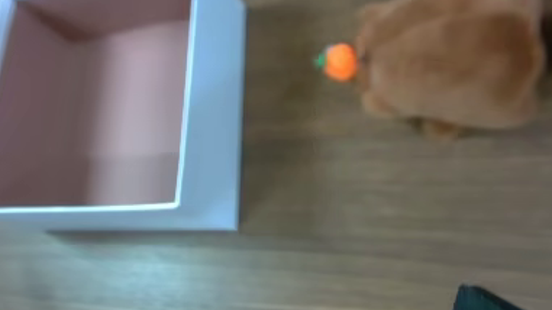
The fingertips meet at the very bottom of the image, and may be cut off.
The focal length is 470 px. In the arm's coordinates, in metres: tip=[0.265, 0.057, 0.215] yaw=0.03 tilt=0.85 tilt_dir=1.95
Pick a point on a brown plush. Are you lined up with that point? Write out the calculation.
Brown plush: at (449, 48)
Spot straight below the gripper: (357, 307)
Offset right in the picture: about 0.067 m
Offset up in the picture: about 0.124 m
Picture right, in the arm's axes = (cos(yaw), sin(yaw)) = (cos(0.03), sin(0.03)) = (1.000, 0.030)
Picture up, in the arm's axes = (-sin(yaw), cos(yaw)) = (-0.030, 1.000)
Move = offset right * picture right + offset up * picture up = 0.067 * (1.000, 0.030) + 0.124 * (-0.030, 1.000) = (0.063, 0.126) m
Target = tip + move = (0.265, 0.057) + (0.063, 0.126) = (0.328, 0.183) m
Distance to move = sqrt(0.063^2 + 0.126^2) = 0.141 m
Lined up (within 0.02 m)? 0.141 >= 0.02, so no
